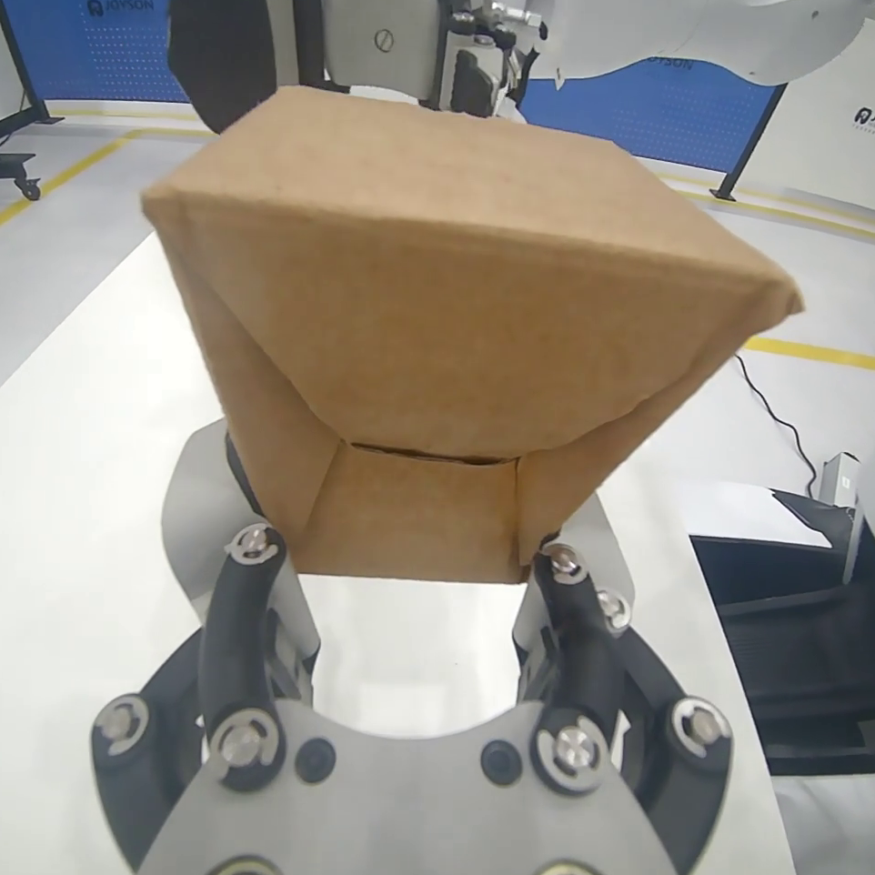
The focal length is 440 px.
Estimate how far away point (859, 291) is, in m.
2.10
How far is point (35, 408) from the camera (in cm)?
34.8
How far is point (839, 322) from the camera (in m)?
1.87
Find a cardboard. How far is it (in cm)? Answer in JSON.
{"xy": [444, 317], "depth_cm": 5.4}
